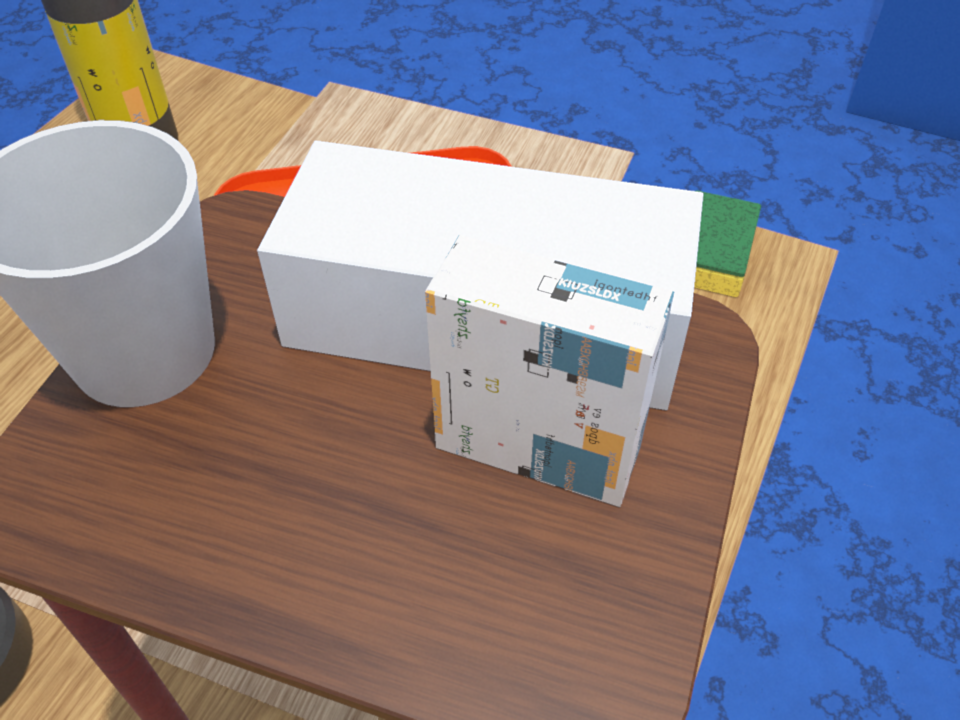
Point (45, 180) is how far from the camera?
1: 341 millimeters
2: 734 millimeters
1
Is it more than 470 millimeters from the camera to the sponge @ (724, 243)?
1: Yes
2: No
1
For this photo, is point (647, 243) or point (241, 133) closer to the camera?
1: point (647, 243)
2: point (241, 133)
1
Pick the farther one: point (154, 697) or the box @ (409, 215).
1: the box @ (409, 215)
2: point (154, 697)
2
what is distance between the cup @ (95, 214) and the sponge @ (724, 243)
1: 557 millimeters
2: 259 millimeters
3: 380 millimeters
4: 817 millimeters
1
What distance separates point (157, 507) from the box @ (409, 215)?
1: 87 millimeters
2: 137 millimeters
2
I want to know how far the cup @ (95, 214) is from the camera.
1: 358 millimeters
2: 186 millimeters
1
